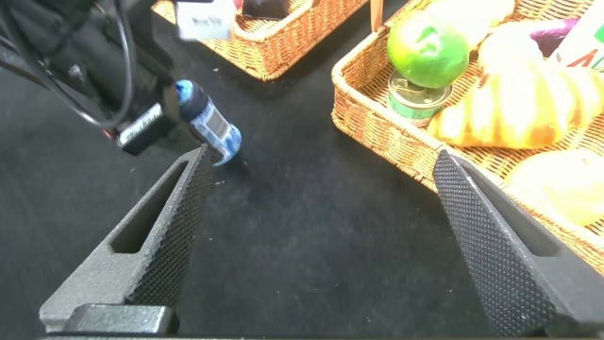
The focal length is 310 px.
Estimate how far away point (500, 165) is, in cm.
31.6
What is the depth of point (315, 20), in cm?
40.3
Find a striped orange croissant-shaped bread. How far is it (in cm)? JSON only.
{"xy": [538, 99], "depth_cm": 25.8}
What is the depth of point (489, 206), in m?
0.09
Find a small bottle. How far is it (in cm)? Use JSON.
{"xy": [200, 113], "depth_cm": 26.7}
